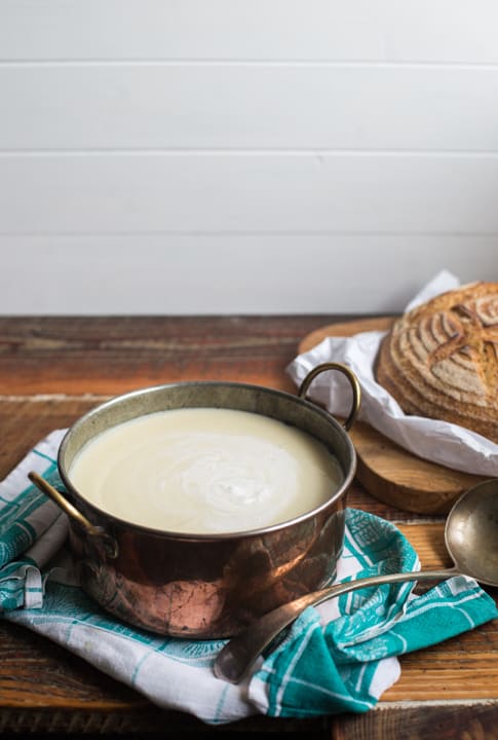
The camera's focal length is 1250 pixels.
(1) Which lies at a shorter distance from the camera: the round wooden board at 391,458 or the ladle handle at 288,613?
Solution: ladle handle
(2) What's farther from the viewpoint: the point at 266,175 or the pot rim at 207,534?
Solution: point at 266,175
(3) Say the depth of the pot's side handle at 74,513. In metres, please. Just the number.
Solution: 0.961
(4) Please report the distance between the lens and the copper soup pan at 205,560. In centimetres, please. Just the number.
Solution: 93.3
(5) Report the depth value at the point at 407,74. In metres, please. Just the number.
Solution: 1.538
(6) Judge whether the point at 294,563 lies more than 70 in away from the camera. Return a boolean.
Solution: false
